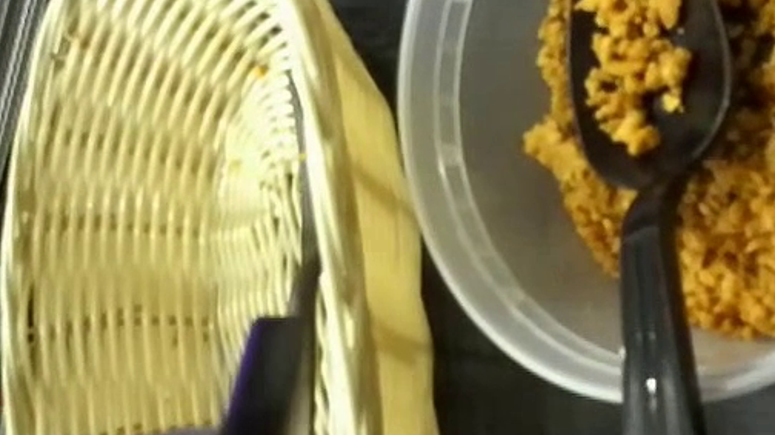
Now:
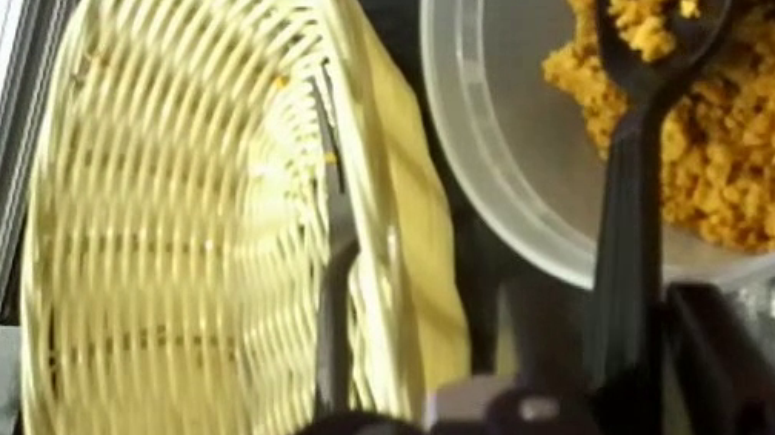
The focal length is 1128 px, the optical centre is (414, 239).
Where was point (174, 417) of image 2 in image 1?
[149, 395]
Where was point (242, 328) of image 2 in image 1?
[216, 307]
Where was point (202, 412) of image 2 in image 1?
[175, 391]
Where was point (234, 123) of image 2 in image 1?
[213, 107]
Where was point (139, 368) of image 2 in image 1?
[115, 347]
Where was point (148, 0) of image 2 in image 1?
out of view
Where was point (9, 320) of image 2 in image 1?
out of view
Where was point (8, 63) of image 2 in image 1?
out of view
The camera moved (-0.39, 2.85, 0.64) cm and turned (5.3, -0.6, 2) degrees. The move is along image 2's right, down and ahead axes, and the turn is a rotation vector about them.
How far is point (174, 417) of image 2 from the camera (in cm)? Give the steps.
Same point in image 1: (149, 395)
Lens distortion: small
Corrected for the turn = (149, 395) rotated by (-5.3, 0.6, -2) degrees = (164, 512)
Disparity in y = 512 - 417 = 95 px
Pixels from centre = 512 - 239 = 273 px
Depth = (focal length * move down - pixels from centre * move ahead) / disparity = (1128 * 2.85 - 273 * 0.64) / 95 = (3214.8 - 174.72) / 95 = 3040.08 / 95 = 32.0 cm
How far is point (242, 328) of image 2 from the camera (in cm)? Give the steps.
Same point in image 1: (216, 307)
Lens distortion: small
Corrected for the turn = (216, 307) rotated by (-5.3, 0.6, -2) degrees = (231, 419)
Disparity in y = 419 - 328 = 91 px
Pixels from centre = 419 - 239 = 180 px
Depth = (focal length * move down - pixels from centre * move ahead) / disparity = (1128 * 2.85 - 180 * 0.64) / 91 = (3214.8 - 115.2) / 91 = 3099.6 / 91 = 34.1 cm
